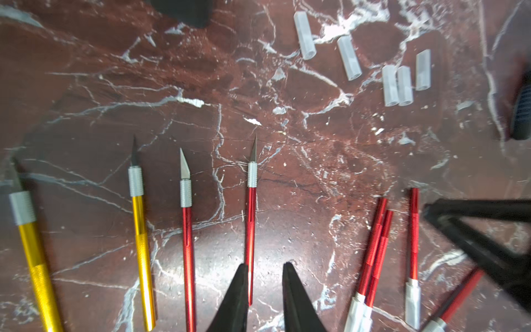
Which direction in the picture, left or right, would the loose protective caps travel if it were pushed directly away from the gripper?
right
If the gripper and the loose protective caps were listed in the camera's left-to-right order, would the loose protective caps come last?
yes
